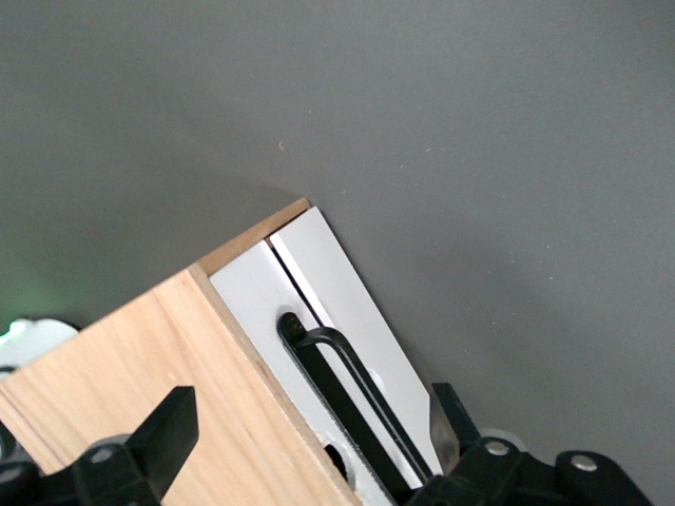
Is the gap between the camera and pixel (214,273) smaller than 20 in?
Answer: yes
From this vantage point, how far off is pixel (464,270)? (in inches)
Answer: The distance between the lens and pixel (464,270) is 16.0 in.
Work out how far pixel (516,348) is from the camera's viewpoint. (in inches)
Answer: The camera is separated from pixel (516,348) by 16.5 in.
